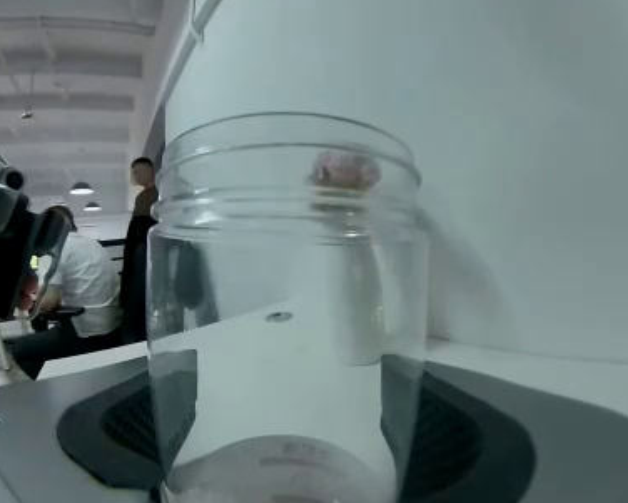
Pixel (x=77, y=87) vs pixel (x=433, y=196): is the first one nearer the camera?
No
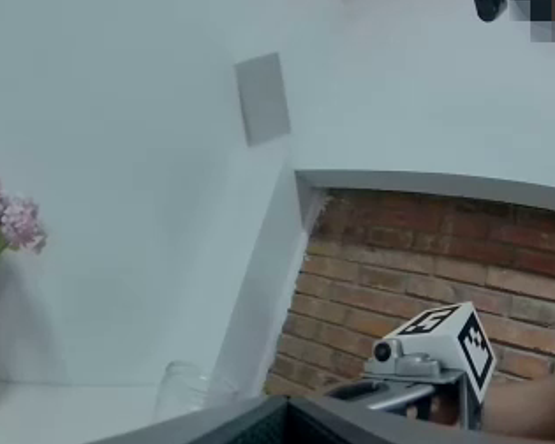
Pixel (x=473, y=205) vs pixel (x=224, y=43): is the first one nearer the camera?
Yes
